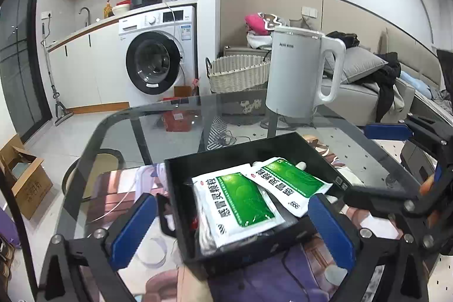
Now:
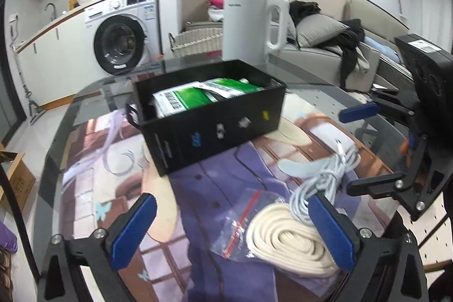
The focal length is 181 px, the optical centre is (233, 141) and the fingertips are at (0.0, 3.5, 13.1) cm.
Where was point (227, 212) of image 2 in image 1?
out of view
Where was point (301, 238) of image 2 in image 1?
out of view
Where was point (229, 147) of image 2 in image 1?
[278, 252]
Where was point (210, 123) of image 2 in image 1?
[265, 243]
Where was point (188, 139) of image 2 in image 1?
[237, 257]
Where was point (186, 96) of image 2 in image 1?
[235, 193]
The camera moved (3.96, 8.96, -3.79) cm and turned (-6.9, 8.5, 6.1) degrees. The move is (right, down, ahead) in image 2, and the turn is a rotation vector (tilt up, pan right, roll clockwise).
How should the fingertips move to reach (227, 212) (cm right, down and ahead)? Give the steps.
Same point in image 1: out of view, so can't triangulate
Depth by eye ≈ 16.5 cm
Right of the camera ≈ -0.5 cm
Down from the camera ≈ 6.8 cm
From the fingertips = (right, down, depth) − fingertips = (-0.5, 6.8, 16.5) − (0.0, 3.5, 13.1) = (-0.5, 3.3, 3.4) cm
Between the fingers? no
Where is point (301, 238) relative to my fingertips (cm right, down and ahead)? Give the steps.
Same point in image 1: out of view, so can't triangulate
Depth by eye ≈ 13.1 cm
Right of the camera ≈ 5.9 cm
Down from the camera ≈ 8.3 cm
From the fingertips = (right, down, depth) − fingertips = (5.9, 8.3, 13.1) − (0.0, 3.5, 13.1) = (5.9, 4.8, 0.0) cm
Between the fingers? no
